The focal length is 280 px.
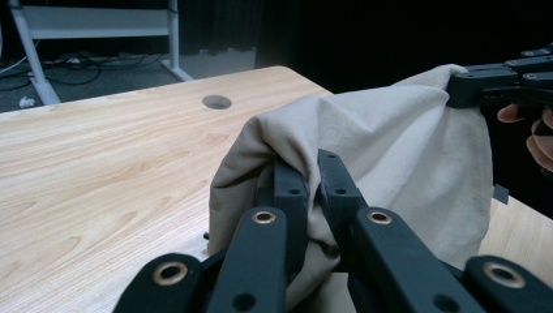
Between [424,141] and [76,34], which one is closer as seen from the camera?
[424,141]

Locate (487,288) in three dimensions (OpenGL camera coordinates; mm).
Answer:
(38, -24, -51)

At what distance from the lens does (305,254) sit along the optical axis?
8.3 cm

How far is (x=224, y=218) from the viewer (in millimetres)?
130

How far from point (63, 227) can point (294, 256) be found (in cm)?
27.3

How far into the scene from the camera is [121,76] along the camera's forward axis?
1770 mm

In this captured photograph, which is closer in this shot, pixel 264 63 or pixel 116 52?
pixel 264 63

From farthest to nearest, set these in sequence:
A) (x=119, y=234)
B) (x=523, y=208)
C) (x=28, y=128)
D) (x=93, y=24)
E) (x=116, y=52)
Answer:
(x=116, y=52)
(x=93, y=24)
(x=523, y=208)
(x=28, y=128)
(x=119, y=234)

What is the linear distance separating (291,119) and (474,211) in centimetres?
19.7

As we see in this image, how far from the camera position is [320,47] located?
1245 millimetres

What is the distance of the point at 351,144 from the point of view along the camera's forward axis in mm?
131

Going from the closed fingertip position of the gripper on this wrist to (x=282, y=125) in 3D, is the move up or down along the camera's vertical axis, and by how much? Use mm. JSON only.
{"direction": "up", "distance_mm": 18}

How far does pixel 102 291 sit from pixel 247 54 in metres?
2.50

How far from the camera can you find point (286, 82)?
0.61m

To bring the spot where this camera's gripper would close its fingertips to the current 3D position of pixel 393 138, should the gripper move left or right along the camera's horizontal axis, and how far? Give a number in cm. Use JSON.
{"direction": "right", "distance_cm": 5.6}

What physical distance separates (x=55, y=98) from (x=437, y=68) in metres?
1.74

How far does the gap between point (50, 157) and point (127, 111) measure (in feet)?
0.40

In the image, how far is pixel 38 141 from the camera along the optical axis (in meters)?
0.34

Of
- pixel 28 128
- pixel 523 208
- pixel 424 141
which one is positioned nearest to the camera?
pixel 424 141

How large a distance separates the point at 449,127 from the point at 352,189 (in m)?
0.17

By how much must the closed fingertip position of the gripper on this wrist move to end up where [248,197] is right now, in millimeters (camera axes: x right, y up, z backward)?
(-22, -10, -10)

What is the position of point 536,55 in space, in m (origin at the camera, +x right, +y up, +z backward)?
(0.202, 0.079, -0.218)

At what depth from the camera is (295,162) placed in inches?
3.69

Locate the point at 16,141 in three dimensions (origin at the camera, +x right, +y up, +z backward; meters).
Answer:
(-0.304, 0.018, -0.328)

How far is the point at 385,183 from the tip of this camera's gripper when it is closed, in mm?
44

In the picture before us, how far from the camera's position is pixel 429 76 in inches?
7.97

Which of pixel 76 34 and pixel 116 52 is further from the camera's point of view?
pixel 116 52
